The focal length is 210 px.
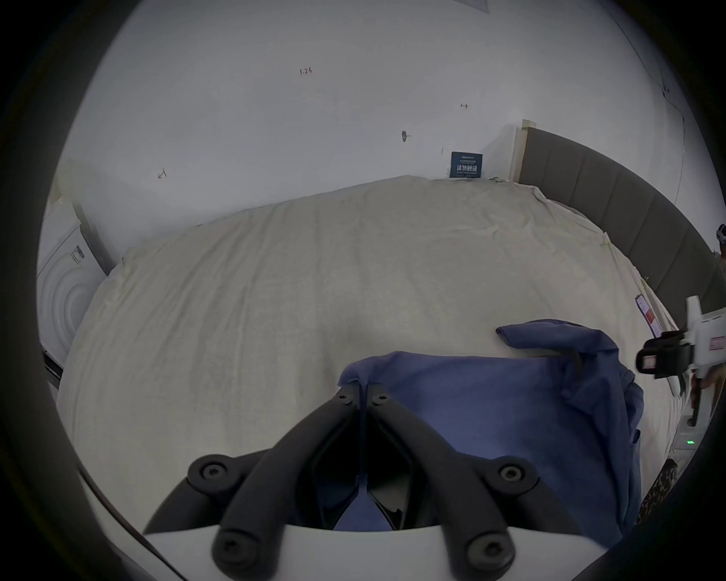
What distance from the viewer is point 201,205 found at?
661mm

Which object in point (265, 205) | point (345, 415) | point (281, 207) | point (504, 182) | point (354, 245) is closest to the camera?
point (345, 415)

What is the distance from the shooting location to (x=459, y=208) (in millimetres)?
535

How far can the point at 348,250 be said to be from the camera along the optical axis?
0.415 m

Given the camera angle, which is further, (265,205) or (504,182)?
(504,182)

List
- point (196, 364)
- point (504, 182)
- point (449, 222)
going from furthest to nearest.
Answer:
point (504, 182), point (449, 222), point (196, 364)

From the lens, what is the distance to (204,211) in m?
0.682

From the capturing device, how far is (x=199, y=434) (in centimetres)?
17.6

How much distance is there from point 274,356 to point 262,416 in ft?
0.270

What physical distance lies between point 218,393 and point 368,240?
38.1 centimetres

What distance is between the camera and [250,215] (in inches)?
24.45

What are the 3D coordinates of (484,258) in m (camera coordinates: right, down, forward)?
(0.238, -0.064, 0.377)

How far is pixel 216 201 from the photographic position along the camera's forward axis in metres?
0.675

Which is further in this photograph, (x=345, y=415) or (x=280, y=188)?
(x=280, y=188)

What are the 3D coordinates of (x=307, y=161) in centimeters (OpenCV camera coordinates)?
(-20.4, -47.2, 67.3)

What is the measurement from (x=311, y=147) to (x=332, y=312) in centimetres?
65.3

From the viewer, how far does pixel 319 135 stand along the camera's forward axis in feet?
2.023

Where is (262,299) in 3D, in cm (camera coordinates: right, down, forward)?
(-16.7, 1.4, 33.2)

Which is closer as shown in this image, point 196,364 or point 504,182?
point 196,364

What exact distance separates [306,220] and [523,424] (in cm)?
59.2

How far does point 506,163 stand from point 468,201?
572mm

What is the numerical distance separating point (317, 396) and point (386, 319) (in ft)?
0.449

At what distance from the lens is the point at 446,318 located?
0.289m
